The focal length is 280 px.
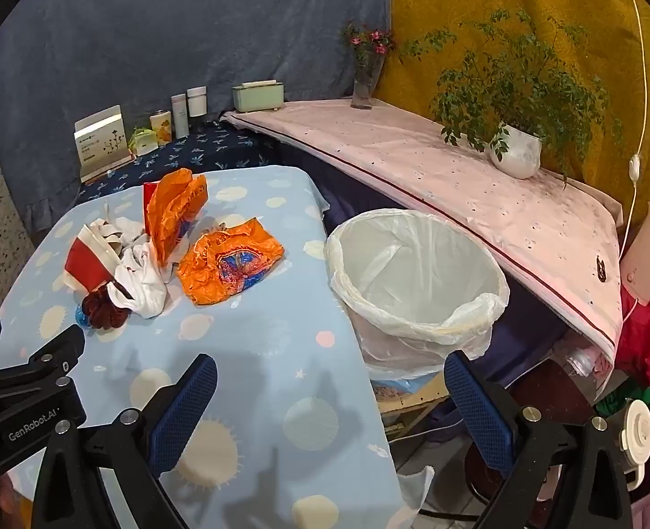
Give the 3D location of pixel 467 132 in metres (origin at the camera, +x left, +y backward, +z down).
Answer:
(-0.384, -0.636, -0.365)

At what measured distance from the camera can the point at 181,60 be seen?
770 millimetres

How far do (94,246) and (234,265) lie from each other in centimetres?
21.2

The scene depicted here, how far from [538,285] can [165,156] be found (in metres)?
1.054

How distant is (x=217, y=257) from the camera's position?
1.037 ft

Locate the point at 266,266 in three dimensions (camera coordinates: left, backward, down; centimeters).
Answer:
(7.1, -33.7, 0.2)

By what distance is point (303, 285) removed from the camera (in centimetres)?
32.8

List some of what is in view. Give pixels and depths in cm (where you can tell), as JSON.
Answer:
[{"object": "pink-covered shelf", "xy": [466, 173], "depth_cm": 57.7}, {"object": "white bag", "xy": [143, 277], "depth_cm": 27.2}, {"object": "red-and-white carton", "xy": [89, 259]}, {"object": "dark red scrunchie", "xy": [102, 312], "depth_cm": 25.1}, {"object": "upright orange bag", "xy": [175, 209], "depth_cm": 31.7}, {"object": "flower vase", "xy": [367, 78], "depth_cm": 103.8}]

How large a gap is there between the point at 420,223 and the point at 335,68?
3.645 ft

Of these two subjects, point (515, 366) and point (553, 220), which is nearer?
point (553, 220)

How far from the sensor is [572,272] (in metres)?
0.323

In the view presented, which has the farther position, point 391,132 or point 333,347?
point 391,132

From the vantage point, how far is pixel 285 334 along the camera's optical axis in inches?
10.89

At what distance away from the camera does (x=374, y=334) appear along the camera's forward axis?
0.291 metres

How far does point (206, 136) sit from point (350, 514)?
1.156m

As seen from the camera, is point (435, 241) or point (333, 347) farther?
point (435, 241)

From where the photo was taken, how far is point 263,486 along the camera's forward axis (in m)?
0.164

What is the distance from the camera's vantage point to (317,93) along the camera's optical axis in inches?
46.80
